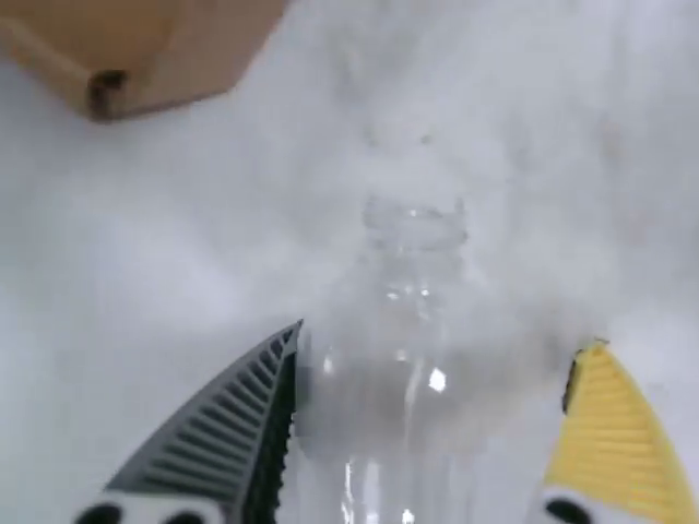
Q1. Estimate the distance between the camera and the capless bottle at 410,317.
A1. 12.2 centimeters

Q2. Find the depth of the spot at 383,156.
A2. 11.6 centimeters

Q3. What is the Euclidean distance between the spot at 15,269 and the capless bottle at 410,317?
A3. 10.5 centimeters

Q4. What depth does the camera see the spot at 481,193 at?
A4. 11.6 centimeters

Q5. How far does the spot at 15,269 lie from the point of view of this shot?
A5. 13.2 centimeters

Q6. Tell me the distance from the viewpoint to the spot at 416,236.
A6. 12.1 centimeters

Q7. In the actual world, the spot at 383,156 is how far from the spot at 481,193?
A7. 2.5 centimeters

